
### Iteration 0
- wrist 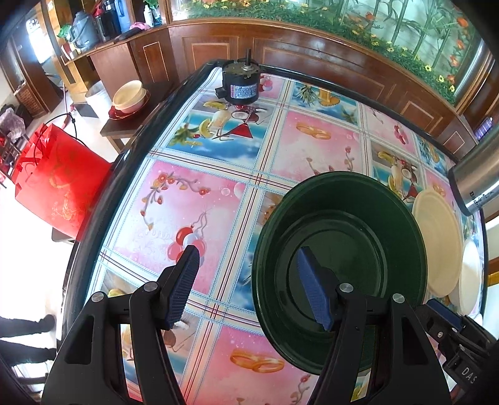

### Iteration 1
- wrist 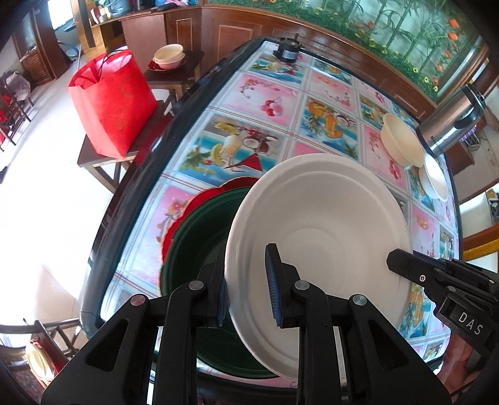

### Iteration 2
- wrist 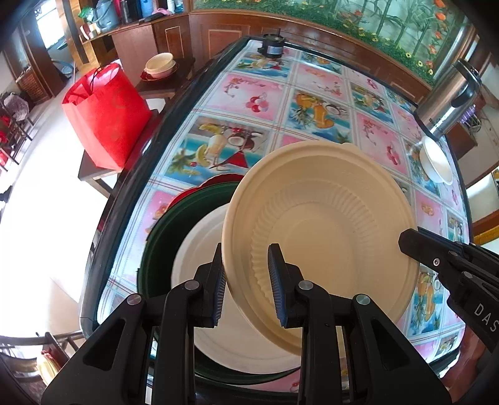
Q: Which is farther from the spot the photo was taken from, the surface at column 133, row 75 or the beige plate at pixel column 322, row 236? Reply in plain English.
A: The surface at column 133, row 75, by depth.
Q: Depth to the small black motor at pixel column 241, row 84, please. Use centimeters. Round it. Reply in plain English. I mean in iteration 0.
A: The depth is 24 cm.
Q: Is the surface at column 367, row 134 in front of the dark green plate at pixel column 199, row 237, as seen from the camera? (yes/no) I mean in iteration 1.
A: no
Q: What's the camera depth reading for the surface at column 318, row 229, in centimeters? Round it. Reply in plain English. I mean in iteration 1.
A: I'd estimate 16 cm.
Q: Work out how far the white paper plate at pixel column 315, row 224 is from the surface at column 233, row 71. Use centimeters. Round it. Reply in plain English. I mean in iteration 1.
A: Best guess: 37 cm.
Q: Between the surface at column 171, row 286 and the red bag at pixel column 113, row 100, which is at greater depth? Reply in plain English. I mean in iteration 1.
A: It would be the red bag at pixel column 113, row 100.
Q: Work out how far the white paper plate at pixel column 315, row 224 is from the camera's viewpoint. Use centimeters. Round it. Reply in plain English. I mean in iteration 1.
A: I'd say 16 cm.
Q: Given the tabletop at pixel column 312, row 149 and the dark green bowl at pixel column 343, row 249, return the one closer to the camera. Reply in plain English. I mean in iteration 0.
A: The closer one is the dark green bowl.
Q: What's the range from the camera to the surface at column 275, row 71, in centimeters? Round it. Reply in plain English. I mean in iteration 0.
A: The surface at column 275, row 71 sits about 31 cm away.
